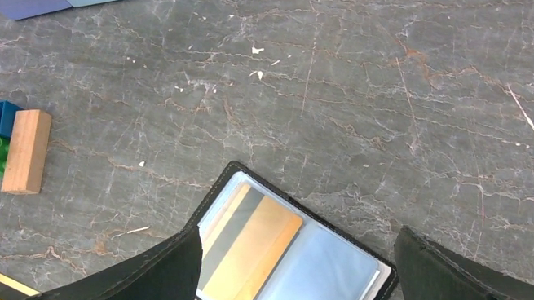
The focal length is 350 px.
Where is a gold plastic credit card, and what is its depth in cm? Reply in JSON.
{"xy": [253, 227], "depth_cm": 26.6}
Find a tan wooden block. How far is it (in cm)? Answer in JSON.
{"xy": [23, 173], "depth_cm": 30.0}
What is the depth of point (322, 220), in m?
0.268
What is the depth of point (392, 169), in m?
0.272
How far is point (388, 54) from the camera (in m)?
0.295
